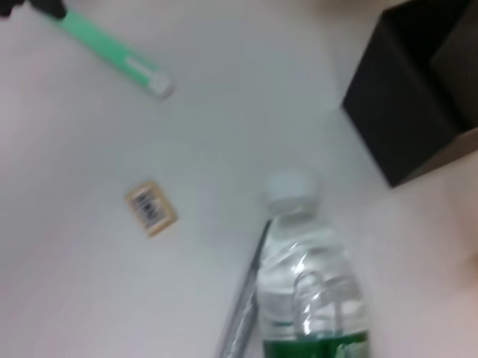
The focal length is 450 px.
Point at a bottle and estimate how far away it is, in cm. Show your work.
Location: (312, 316)
Edges: (259, 268), (349, 263)
Size in the image = √((349 − 259)² + (268 − 263)²) = 90 px
True size ≈ 5.9 cm
Distance = focal length × true size ÷ size in the image = 450 × 5.9 ÷ 90 = 29.5 cm
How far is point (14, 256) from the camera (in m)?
0.31
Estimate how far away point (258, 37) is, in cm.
34.7
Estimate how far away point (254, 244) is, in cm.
30.3
